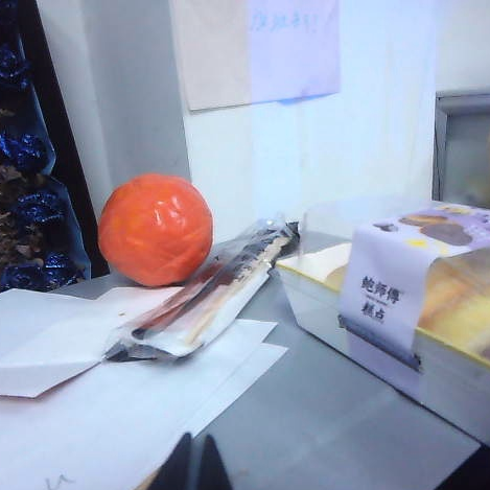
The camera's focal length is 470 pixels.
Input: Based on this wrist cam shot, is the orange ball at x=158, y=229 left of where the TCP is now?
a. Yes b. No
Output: a. Yes
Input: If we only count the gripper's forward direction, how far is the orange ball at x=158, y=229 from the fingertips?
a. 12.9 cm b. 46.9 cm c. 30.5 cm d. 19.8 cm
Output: d. 19.8 cm
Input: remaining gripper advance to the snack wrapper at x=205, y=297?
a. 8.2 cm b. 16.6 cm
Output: b. 16.6 cm
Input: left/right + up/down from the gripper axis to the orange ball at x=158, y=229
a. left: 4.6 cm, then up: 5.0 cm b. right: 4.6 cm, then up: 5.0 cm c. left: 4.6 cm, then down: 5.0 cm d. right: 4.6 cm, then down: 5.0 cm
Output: c. left: 4.6 cm, then down: 5.0 cm
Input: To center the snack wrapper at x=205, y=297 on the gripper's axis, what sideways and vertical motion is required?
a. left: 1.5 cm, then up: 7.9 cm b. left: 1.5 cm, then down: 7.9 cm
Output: b. left: 1.5 cm, then down: 7.9 cm
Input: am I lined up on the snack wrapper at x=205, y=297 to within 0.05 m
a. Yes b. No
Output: b. No
